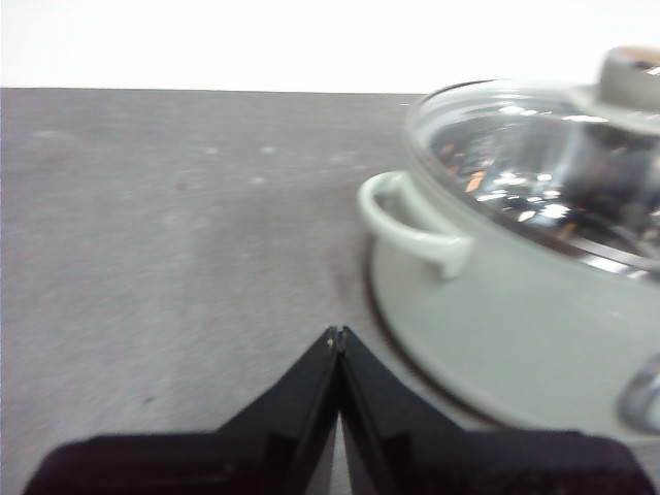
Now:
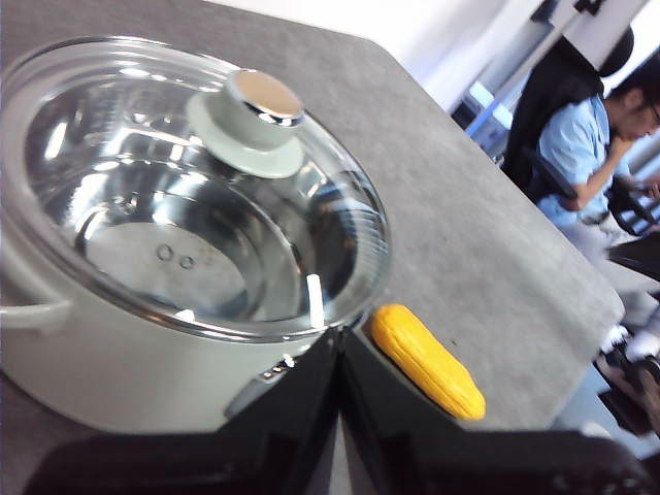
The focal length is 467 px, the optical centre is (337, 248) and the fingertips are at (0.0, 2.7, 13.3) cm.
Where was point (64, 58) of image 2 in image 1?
[449, 101]
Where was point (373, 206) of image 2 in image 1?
out of view
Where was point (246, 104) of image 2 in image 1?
[634, 66]
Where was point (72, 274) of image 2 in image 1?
[476, 206]
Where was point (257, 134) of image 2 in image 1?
[645, 92]
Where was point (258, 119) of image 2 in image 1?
[647, 75]
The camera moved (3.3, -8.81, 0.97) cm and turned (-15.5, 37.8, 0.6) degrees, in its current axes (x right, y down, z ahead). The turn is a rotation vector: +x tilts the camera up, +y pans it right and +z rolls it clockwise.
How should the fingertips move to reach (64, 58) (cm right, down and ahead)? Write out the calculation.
In image 1: (449, 101)
Lens distortion: small
Corrected for the turn = (449, 101) rotated by (15.5, -37.8, -0.6) degrees = (114, -77)
Shift in y = -77 − 58 = -135 px
Pixels from centre = -77 − 248 = -325 px
Depth = (focal length × move down − pixels from centre × move ahead) ÷ shift = (467 × (-8.81) − (-325) × 0.97) ÷ (-135) = (-4114.27 − (-315.25)) ÷ (-135) = -3799.02 ÷ (-135) = 28.1 cm
Right of the camera = (x − centre x) × depth ÷ focal length = (64 − 337) × 28.1 ÷ 467 = -16.4 cm
Down from the camera = (y − centre y) × depth ÷ focal length = (58 − 248) × 28.1 ÷ 467 = -11.4 cm
From the fingertips = (right, down, depth) − fingertips = (-16.4, -11.4, 28.1) − (0.0, 2.7, 13.3) = (-16.4, -14.1, 14.8) cm
Would the fingertips close on that exact spot? no
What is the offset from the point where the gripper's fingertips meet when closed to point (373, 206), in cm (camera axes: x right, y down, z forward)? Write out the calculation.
In image 1: out of view, so can't triangulate
Depth ≈ 34.3 cm
Right of the camera = (x − centre x) × depth ÷ focal length = (373 − 337) × 34.3 ÷ 467 = 2.6 cm
Down from the camera = (y − centre y) × depth ÷ focal length = (206 − 248) × 34.3 ÷ 467 = -3.1 cm
From the fingertips = (right, down, depth) − fingertips = (2.6, -3.1, 34.3) − (0.0, 2.7, 13.3) = (2.6, -5.8, 21.0) cm
Would the fingertips close on that exact spot? no
